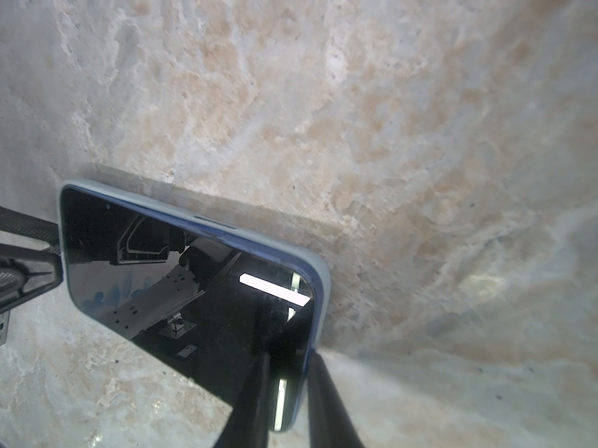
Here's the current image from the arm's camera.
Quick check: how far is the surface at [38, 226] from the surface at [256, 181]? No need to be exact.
It's about 13 centimeters.

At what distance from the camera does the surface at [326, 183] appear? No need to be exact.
Somewhere near 9 centimeters.

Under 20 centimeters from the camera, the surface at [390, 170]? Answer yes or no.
Yes.

